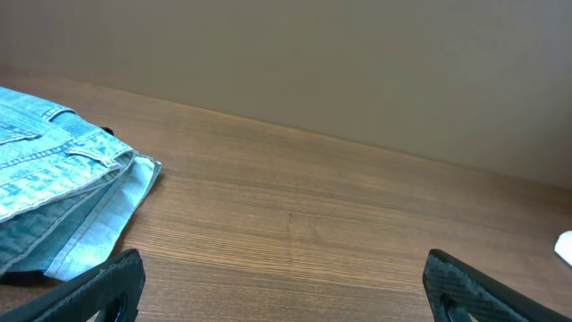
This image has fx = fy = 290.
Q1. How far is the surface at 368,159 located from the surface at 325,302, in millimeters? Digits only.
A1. 365

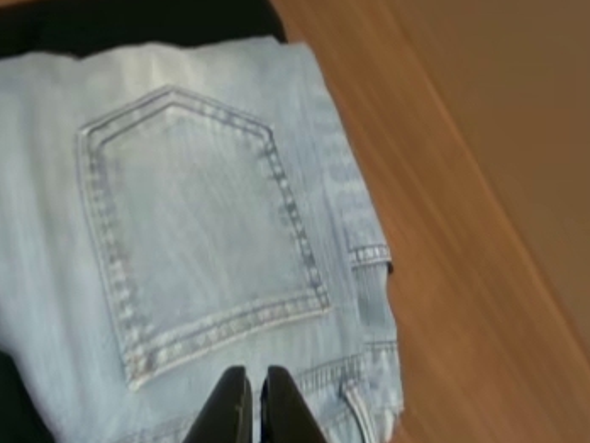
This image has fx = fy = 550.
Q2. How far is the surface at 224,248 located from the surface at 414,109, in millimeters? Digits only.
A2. 297

